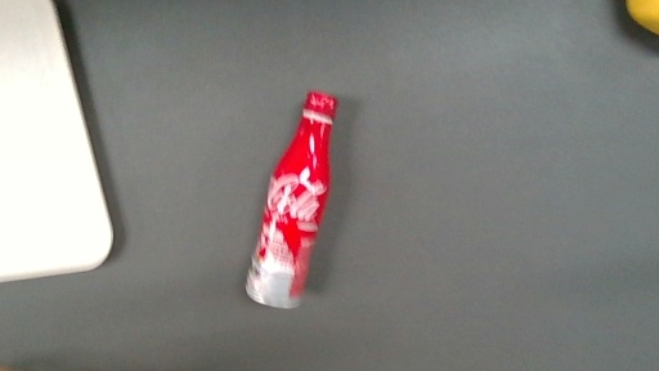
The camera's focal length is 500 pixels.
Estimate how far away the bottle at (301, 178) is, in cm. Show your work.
True size ≈ 18.6 cm
Edges: (270, 304), (323, 93)
Size in pixels = √((323 - 270)² + (304 - 93)²) = 218 px
Distance = focal length × true size / size in pixels = 500 × 18.6 / 218 = 42.7 cm
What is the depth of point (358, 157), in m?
0.454
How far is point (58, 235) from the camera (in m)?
0.489
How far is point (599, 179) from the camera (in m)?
0.443
